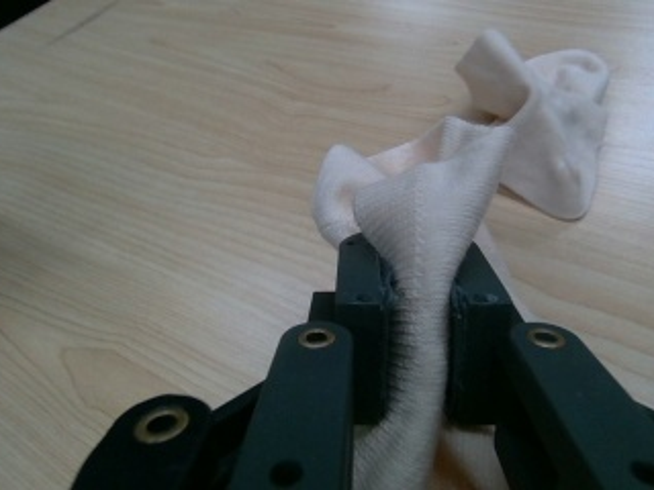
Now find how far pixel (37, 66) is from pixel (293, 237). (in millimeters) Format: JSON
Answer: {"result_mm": 301}
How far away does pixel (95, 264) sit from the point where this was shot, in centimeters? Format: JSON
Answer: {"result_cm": 23.7}
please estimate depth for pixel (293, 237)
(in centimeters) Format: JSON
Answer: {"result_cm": 22.4}
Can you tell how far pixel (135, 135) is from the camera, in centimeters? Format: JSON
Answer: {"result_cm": 29.9}
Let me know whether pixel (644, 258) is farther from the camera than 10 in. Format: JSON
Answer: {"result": false}
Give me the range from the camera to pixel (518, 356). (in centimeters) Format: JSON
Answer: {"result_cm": 6.3}
